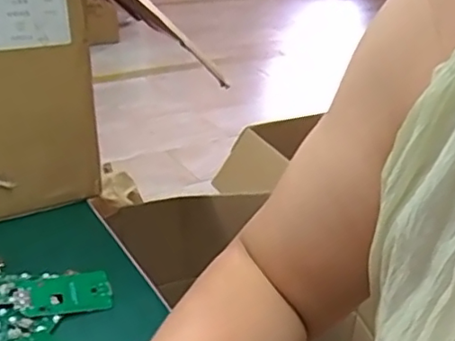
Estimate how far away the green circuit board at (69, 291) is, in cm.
41.0
